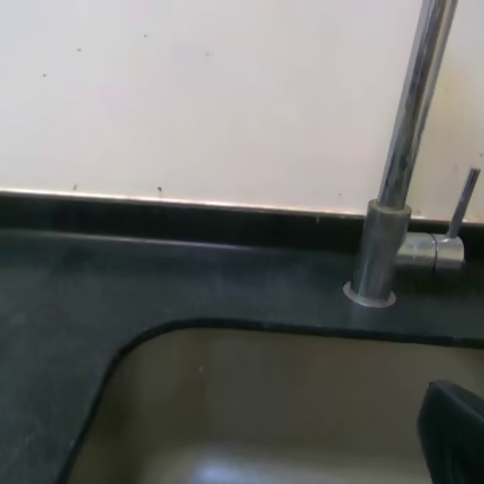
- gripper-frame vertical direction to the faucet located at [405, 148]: down
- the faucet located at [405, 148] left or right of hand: right
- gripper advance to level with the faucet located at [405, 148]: 281 mm
